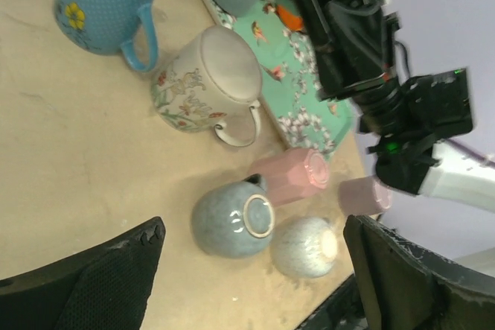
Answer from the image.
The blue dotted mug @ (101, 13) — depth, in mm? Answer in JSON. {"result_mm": 325}
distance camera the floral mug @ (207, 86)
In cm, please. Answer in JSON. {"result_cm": 36.1}
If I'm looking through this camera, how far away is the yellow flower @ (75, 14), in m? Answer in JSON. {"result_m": 0.330}
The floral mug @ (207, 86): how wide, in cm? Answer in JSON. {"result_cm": 12.3}
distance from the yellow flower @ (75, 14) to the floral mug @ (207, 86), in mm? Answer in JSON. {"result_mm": 151}
